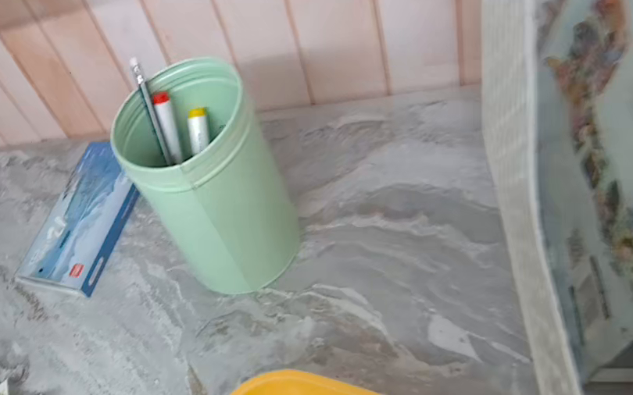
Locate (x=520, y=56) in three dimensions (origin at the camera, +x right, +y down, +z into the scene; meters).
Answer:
(0.094, -0.064, 0.292)

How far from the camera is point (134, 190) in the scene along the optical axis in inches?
21.65

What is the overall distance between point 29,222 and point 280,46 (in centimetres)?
36.3

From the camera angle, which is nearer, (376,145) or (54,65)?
(376,145)

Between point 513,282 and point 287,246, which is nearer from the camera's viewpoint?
point 513,282

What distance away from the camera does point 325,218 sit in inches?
18.91

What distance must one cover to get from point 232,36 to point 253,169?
8.49 inches

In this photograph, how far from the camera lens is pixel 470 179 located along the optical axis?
0.470 metres

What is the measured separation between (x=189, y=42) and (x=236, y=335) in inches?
11.57

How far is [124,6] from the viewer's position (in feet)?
1.711

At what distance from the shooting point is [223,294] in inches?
18.00

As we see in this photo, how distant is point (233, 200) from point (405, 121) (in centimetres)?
21.6

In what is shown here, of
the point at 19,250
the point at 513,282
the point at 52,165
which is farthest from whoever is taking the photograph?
the point at 52,165

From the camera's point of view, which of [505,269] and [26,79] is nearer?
[505,269]

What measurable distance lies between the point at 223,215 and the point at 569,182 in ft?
0.709

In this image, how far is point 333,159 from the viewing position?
0.521 m

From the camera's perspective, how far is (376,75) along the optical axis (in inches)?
21.71

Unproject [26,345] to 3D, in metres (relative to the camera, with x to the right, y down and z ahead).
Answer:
(-0.294, 0.141, 0.476)

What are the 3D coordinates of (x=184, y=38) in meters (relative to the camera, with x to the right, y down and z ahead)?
(-0.142, -0.158, 0.542)

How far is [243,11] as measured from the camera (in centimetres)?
51.5

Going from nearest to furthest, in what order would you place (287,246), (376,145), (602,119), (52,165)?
(602,119)
(287,246)
(376,145)
(52,165)

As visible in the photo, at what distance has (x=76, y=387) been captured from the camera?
0.433 meters

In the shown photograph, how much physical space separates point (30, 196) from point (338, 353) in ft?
1.510
